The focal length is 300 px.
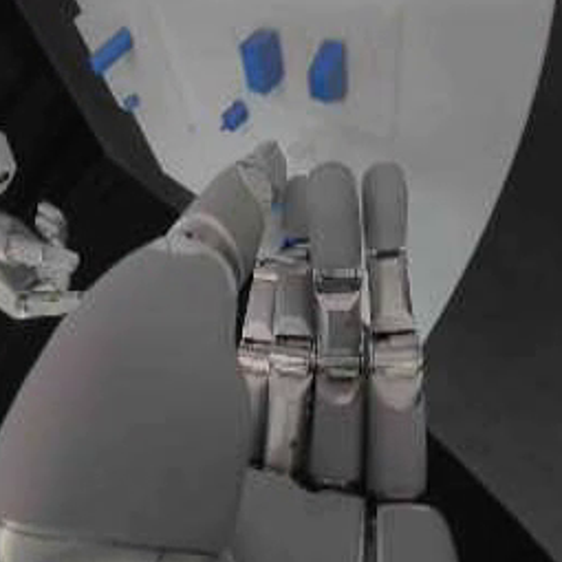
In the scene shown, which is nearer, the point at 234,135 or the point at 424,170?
the point at 424,170

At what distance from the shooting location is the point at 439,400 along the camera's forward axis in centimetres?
28.0

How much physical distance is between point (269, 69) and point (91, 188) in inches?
48.71

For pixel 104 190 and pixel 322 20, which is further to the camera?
pixel 104 190

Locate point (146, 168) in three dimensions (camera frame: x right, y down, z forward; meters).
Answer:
(-0.227, -0.160, 0.466)

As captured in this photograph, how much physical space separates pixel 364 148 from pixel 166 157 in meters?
0.293

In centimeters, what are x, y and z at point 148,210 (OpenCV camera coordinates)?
(-45.2, -20.2, 95.3)

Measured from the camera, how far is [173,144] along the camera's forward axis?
31.5cm

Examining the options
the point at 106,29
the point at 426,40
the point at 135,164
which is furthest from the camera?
the point at 135,164

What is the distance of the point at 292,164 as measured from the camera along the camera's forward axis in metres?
0.199

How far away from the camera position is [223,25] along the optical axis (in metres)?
0.142

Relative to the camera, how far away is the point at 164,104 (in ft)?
0.834

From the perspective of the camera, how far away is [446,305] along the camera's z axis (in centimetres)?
19.7

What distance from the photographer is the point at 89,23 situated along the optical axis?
217mm

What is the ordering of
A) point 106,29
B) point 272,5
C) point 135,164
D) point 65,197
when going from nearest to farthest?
point 272,5, point 106,29, point 135,164, point 65,197

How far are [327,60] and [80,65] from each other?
477 mm

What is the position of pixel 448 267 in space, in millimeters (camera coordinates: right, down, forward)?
(97, -6, 161)

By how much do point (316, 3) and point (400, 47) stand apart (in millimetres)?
36

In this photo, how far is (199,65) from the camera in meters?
0.181

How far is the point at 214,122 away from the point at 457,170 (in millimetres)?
179

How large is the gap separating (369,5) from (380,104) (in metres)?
0.034

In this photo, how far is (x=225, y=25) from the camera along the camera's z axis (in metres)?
0.141

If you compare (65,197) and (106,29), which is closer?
(106,29)
